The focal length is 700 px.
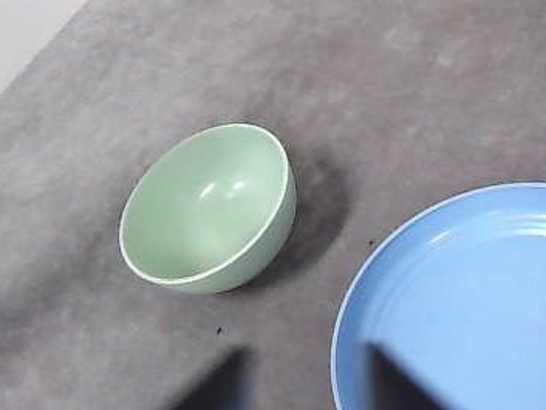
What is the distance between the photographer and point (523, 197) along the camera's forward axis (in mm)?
410

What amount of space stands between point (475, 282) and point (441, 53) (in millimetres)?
211

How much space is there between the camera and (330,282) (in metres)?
0.462

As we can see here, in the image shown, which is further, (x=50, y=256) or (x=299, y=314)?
(x=50, y=256)

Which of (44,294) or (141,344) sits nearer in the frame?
(141,344)

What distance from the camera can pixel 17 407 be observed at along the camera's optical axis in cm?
52.6

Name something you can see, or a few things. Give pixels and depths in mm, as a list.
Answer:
- plate (529,342): 377 mm
- bowl (209,206): 555 mm

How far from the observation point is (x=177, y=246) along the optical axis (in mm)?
539

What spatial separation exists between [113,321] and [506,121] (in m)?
0.322

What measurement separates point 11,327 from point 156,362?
16.0 centimetres

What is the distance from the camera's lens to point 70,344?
54.0 cm

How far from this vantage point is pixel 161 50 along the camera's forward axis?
2.381 feet

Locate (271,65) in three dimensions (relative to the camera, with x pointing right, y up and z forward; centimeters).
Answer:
(-0.1, 12.6, 63.0)

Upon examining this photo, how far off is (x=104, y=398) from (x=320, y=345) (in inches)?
6.47

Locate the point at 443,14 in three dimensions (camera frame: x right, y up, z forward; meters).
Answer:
(0.139, 0.156, 0.565)

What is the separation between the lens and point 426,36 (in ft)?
1.834

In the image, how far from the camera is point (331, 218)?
1.623 ft

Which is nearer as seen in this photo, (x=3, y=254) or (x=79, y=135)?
(x=3, y=254)
